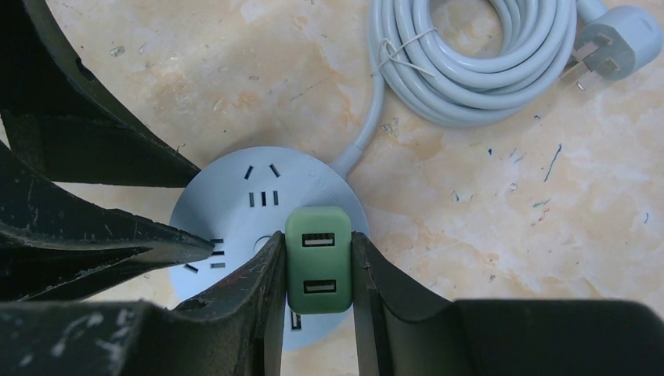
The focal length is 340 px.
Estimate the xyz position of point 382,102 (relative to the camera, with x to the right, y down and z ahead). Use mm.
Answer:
(30, -53, 203)

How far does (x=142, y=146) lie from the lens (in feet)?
0.491

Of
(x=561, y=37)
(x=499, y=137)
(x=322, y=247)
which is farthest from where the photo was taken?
(x=499, y=137)

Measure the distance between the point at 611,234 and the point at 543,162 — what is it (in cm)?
6.0

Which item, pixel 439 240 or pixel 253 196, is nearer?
pixel 253 196

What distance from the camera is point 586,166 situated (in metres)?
0.203

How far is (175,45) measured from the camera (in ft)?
0.671

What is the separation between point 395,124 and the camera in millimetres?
204

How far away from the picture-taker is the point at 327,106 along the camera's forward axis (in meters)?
0.204

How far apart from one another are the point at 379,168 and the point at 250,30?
4.49 inches

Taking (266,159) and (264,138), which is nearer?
(266,159)

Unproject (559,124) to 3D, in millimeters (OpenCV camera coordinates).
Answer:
(138, -40, 203)

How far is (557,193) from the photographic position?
0.667 feet

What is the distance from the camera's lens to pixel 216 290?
3.24 inches

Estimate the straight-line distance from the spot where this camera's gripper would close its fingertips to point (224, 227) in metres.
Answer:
0.058

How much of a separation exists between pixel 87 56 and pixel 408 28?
0.629 ft

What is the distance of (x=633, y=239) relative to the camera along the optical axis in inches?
8.00

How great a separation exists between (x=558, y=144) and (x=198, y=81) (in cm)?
22.2

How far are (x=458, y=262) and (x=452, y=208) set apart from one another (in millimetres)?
32

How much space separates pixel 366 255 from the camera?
109 mm

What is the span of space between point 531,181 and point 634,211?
0.216ft

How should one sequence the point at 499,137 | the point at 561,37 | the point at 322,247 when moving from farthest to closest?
the point at 499,137, the point at 561,37, the point at 322,247

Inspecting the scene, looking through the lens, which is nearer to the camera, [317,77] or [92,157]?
[92,157]

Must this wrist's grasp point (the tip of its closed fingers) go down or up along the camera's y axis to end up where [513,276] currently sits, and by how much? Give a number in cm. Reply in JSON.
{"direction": "down", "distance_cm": 3.2}

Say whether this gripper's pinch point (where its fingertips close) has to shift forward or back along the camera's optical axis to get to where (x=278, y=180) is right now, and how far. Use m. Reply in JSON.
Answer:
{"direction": "forward", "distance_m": 0.026}

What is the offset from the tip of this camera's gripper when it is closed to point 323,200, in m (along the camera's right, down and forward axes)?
(0.000, -0.015, 0.025)

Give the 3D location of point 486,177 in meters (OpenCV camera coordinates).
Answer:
(0.093, -0.008, 0.203)
